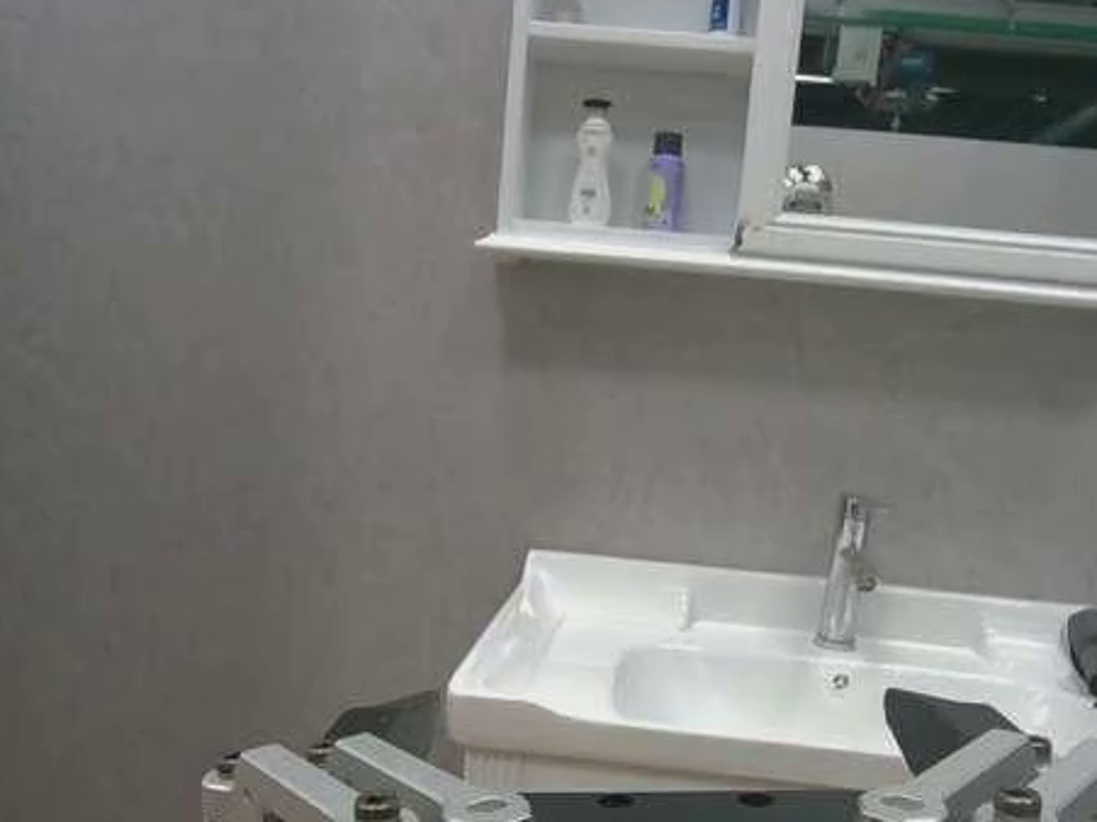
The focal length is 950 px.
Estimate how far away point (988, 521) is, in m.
1.163
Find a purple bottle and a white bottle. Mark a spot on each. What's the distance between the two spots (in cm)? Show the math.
Purple bottle: pixel (667, 171), depth: about 109.7 cm
White bottle: pixel (592, 186), depth: about 108.7 cm
Gap in the image plane: about 8.9 cm
Depth gap = 109.7 - 108.7 = 1.0 cm
Straight-line distance = sqrt(gap in the image plane^2 + depth gap^2) = sqrt(8.9^2 + 1.0^2) = 9.0 cm
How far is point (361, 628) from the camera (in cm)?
126.9
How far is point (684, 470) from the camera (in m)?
1.197
